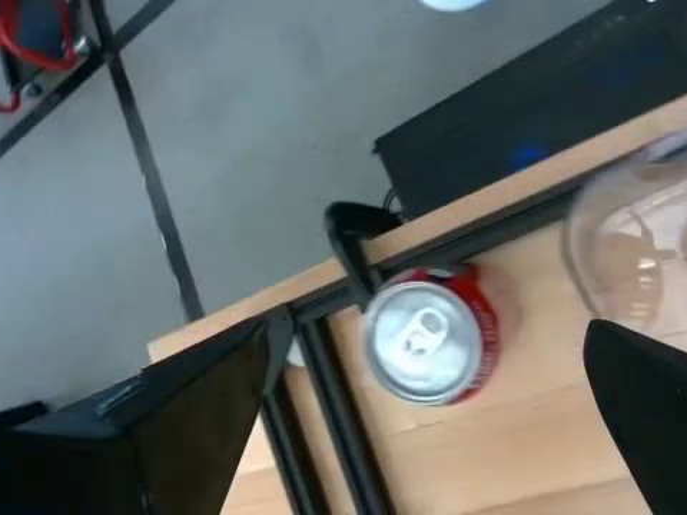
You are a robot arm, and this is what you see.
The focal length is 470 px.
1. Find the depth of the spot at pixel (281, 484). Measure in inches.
About 15.2 inches.
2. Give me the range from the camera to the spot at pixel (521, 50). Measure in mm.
About 1076 millimetres.
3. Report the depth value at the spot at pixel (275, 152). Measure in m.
About 1.419 metres.
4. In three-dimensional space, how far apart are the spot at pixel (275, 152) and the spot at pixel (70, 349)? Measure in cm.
About 121.6 centimetres.
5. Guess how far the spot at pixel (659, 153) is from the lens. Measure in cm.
About 25.6 centimetres.
